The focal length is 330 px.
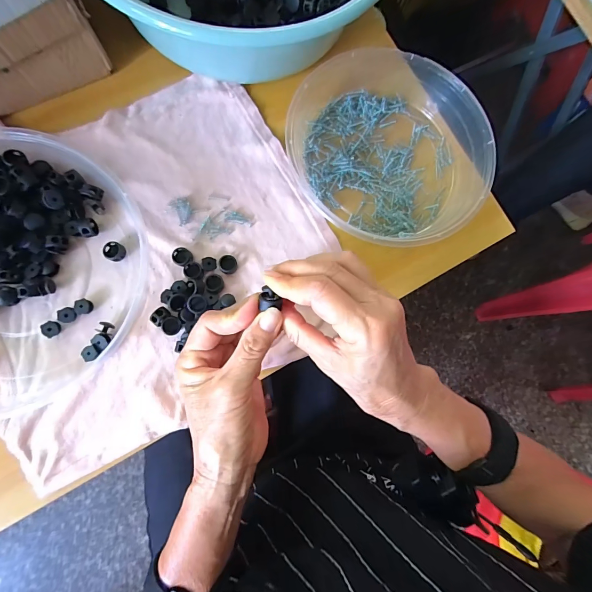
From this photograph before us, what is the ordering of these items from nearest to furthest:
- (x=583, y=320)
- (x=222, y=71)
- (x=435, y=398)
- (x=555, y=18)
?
(x=435, y=398)
(x=222, y=71)
(x=555, y=18)
(x=583, y=320)

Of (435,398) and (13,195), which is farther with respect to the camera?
(13,195)

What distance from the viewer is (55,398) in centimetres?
27.9

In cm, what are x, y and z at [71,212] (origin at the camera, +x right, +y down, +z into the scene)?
(-20.4, -7.6, 29.6)

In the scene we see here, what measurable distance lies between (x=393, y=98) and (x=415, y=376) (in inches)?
11.84

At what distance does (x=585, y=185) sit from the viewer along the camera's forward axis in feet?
2.065

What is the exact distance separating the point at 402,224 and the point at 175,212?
22.7 centimetres

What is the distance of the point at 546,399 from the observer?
0.884 metres

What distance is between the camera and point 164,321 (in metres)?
0.291

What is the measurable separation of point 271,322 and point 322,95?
26.0cm

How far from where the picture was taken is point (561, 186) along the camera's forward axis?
680mm

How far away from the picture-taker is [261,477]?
35.9 centimetres

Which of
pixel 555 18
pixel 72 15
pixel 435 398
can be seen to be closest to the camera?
pixel 435 398

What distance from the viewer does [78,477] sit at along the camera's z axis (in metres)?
0.271

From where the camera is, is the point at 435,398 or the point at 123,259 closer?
the point at 435,398

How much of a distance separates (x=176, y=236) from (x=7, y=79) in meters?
0.192

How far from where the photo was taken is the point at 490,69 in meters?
0.784

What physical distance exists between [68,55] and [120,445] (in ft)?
1.158

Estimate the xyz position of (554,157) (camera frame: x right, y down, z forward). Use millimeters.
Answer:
(520, -279, 656)

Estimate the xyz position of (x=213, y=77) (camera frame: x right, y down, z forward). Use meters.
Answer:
(-0.086, -0.228, 0.340)

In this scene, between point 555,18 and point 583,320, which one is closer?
point 555,18

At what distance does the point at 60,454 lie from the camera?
10.67 inches

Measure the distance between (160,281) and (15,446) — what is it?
17.5cm
